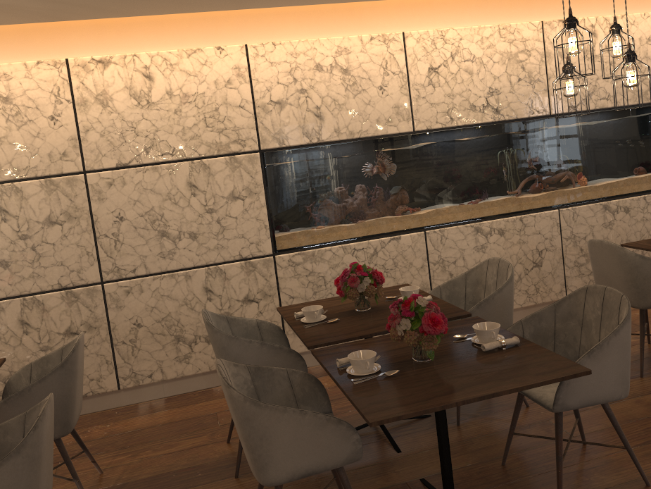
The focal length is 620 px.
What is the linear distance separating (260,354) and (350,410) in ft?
3.34

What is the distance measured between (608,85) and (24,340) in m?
5.06

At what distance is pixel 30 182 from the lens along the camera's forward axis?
4.26 metres

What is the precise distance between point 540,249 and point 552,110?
1172mm

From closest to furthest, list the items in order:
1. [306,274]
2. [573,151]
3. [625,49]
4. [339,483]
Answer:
[339,483] → [625,49] → [306,274] → [573,151]

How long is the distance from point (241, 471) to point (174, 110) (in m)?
2.47

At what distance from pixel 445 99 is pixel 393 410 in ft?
10.8

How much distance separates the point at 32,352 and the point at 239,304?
4.81ft

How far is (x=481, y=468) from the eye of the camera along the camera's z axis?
10.5 feet

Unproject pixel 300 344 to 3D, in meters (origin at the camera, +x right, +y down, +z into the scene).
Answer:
(-0.20, 0.77, 4.88)

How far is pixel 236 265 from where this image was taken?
15.4ft

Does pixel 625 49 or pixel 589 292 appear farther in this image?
pixel 625 49

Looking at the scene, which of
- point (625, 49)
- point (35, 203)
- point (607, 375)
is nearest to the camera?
point (607, 375)

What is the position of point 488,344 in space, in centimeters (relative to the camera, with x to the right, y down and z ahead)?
(71, 43, 273)

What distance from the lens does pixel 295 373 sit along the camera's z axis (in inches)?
114

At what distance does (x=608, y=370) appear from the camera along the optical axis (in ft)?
8.90

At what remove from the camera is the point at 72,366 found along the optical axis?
3.14 metres

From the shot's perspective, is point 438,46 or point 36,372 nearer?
point 36,372

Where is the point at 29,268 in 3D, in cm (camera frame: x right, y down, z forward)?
(-205, 17, 432)

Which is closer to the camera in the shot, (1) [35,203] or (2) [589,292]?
(2) [589,292]

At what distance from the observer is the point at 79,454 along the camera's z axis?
3519 millimetres

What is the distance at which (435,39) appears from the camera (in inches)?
192

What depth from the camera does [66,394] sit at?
3.12 metres
